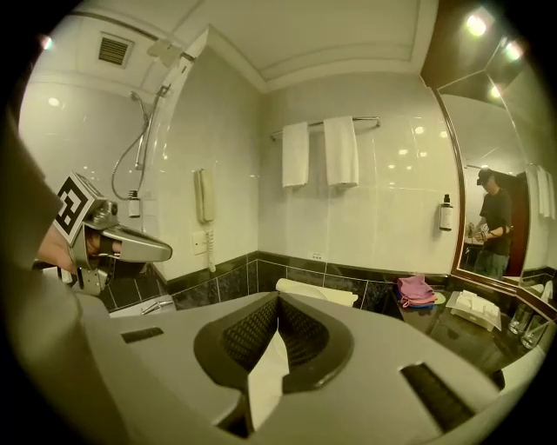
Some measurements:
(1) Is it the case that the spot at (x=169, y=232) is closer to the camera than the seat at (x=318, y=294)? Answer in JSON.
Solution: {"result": true}
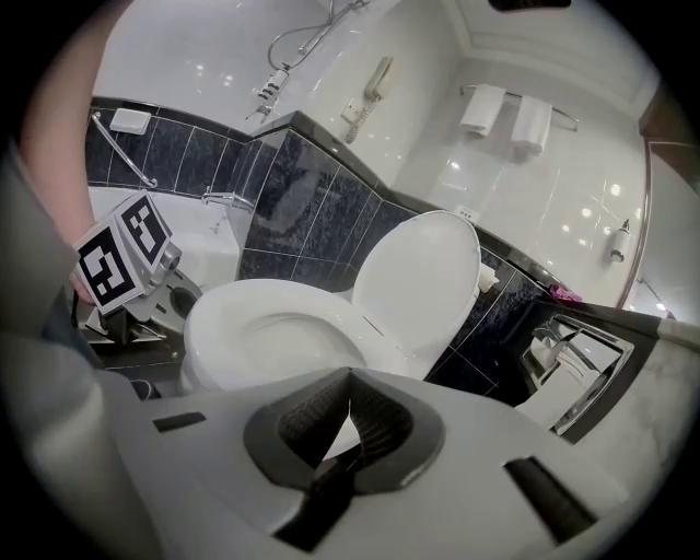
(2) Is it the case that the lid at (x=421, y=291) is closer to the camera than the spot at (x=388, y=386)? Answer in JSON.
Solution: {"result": false}
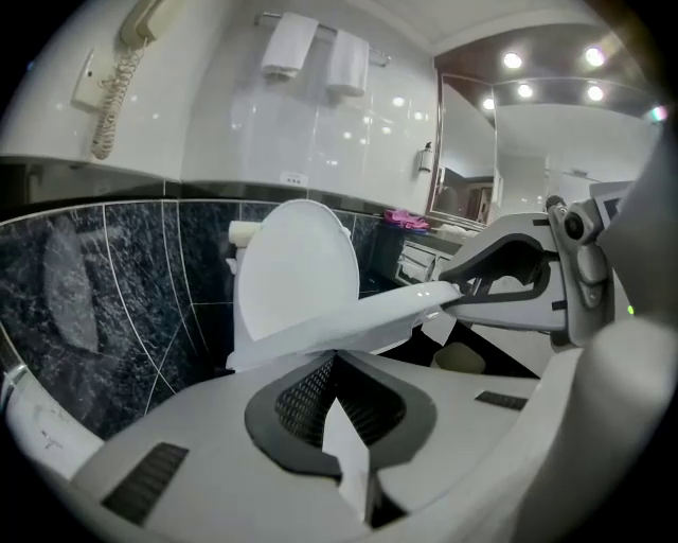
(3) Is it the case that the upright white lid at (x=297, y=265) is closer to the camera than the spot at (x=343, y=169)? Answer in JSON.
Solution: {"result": true}
